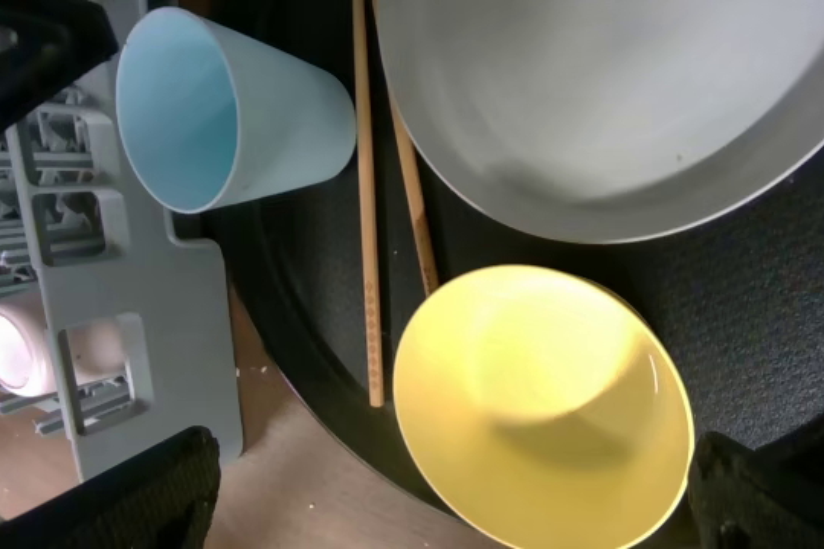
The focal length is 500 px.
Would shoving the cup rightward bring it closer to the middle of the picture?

yes

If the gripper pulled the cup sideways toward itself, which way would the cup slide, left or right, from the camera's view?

right

